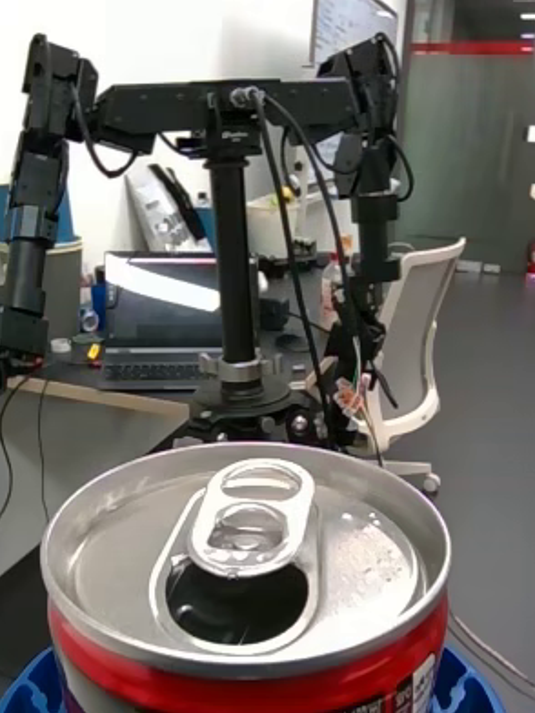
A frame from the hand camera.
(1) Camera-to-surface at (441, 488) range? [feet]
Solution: It's roughly 8.6 feet from the lens.
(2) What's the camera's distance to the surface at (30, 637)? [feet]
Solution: Looks like 5.7 feet.
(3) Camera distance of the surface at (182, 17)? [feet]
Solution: That's 8.2 feet.
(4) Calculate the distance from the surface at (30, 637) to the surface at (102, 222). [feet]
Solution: 4.0 feet or so.
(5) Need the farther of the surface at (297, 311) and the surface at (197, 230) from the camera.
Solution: the surface at (197, 230)
